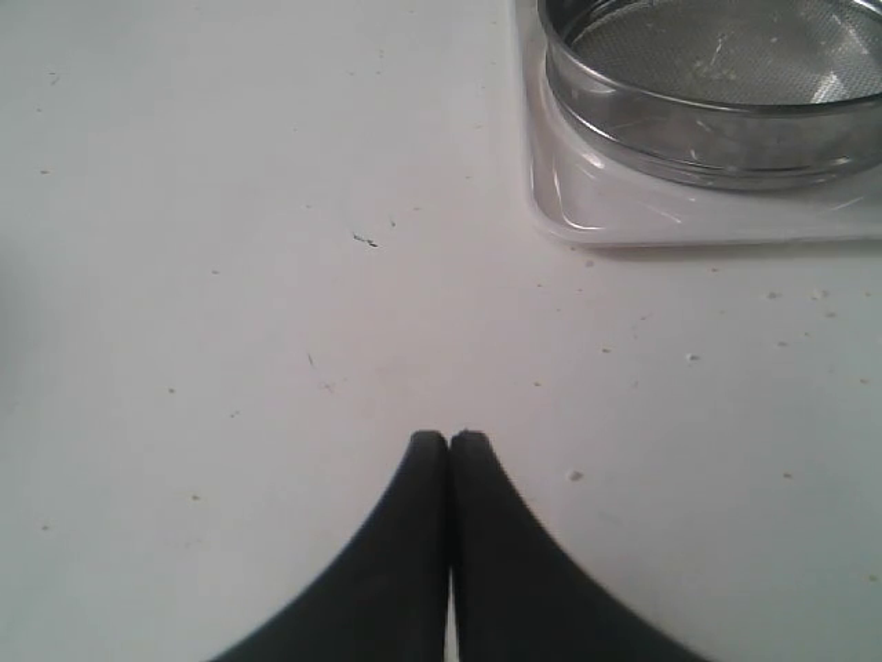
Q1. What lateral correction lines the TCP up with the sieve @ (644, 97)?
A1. Right 8.7 centimetres.

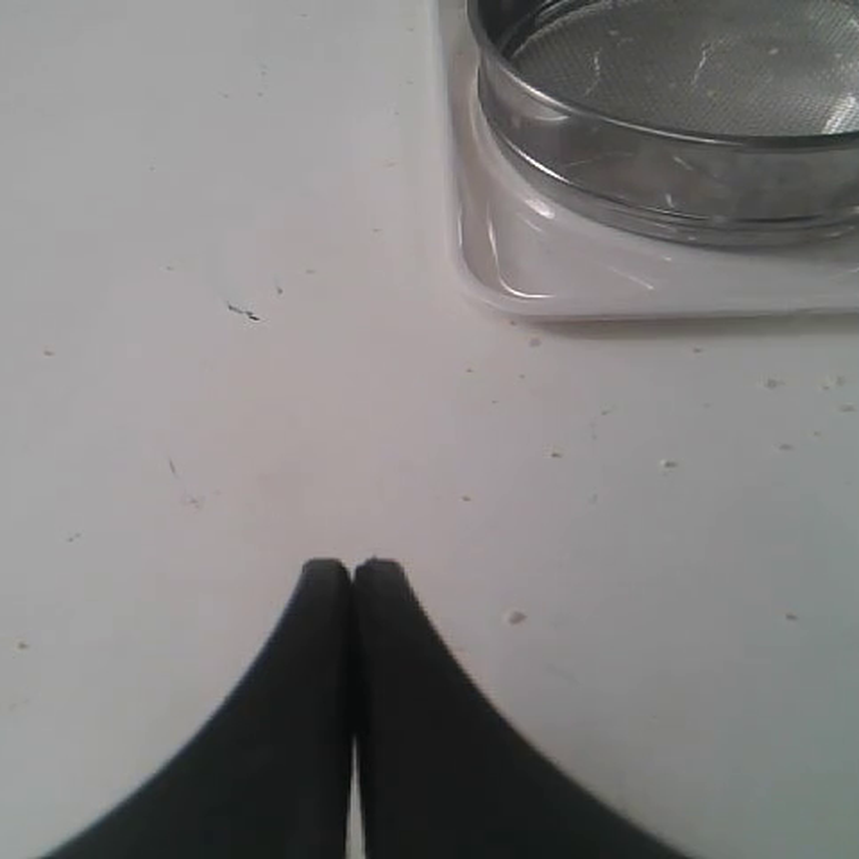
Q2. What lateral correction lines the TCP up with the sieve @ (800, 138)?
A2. Right 14.0 centimetres.

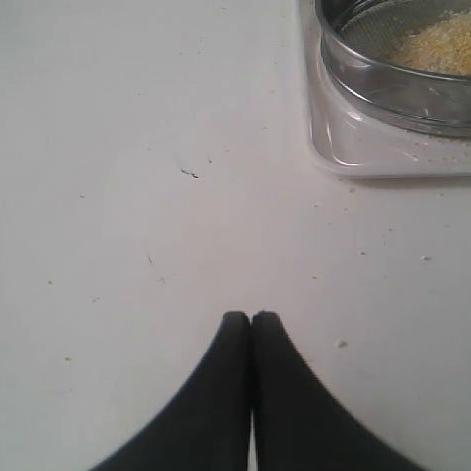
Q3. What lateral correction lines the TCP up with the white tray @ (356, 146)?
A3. Right 7.3 centimetres.

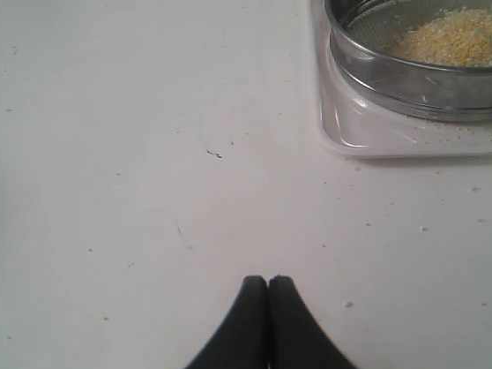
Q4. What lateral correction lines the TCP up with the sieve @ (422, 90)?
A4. Right 10.9 centimetres.

